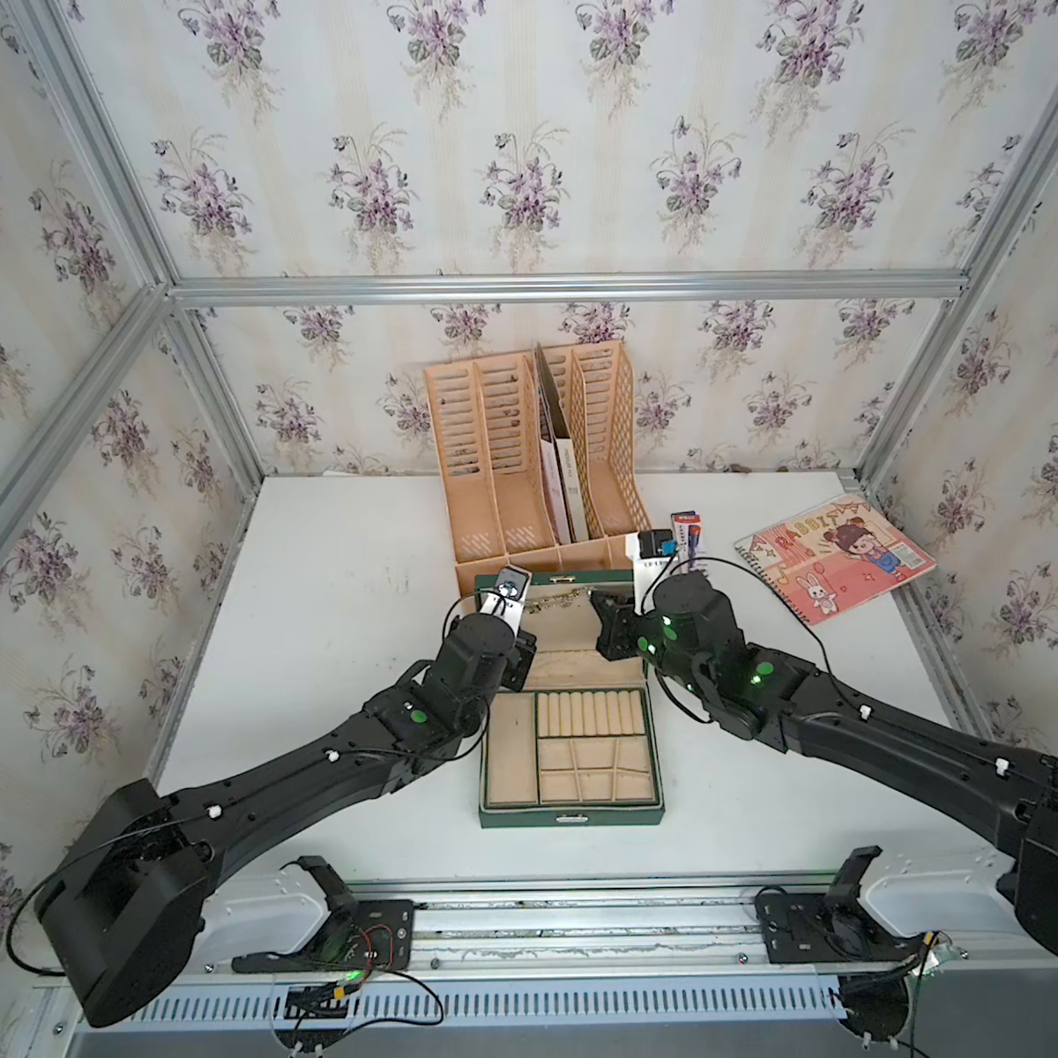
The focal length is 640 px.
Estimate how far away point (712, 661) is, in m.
0.595
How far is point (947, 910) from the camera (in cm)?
55.5
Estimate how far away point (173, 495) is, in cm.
102.0
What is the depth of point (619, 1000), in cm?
71.2
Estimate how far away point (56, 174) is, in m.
0.764
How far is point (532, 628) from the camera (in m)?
0.870
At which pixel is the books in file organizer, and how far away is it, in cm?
(564, 454), 86.8 cm
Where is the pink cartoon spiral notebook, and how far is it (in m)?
(832, 560), 1.103 m
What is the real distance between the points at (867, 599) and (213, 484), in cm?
112.8
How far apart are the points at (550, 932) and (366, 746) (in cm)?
39.4
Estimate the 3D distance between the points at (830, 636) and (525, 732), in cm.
51.3
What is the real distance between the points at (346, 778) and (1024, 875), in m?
0.489
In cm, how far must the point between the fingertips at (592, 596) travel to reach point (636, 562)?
10.9
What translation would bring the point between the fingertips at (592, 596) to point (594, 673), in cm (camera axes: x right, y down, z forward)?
1.2, 11.9, 11.3
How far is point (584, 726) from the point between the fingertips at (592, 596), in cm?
19.1
